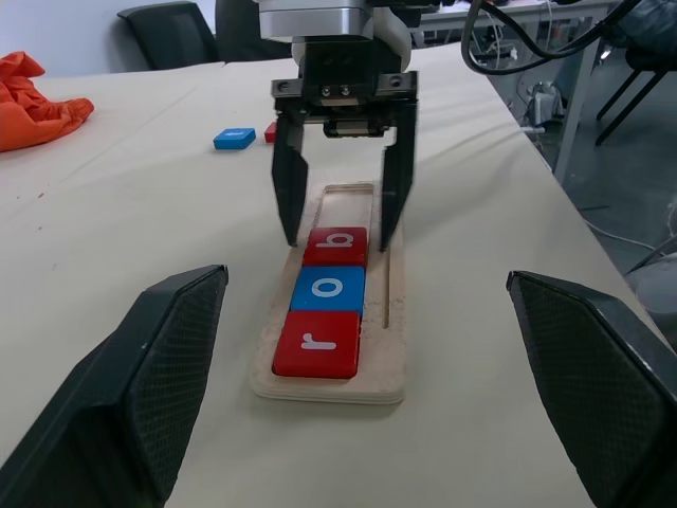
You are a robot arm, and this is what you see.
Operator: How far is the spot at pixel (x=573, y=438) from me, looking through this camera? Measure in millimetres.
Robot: 74 millimetres.
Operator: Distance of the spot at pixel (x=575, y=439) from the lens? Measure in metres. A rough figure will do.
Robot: 0.07 metres.
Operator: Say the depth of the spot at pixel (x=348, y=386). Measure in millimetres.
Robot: 148 millimetres.
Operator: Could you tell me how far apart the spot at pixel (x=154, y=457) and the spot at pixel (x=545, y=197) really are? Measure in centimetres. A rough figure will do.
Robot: 27 centimetres.
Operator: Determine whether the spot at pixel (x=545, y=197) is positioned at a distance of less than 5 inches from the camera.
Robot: No.
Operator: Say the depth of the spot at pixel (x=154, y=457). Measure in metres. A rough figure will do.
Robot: 0.06 metres.
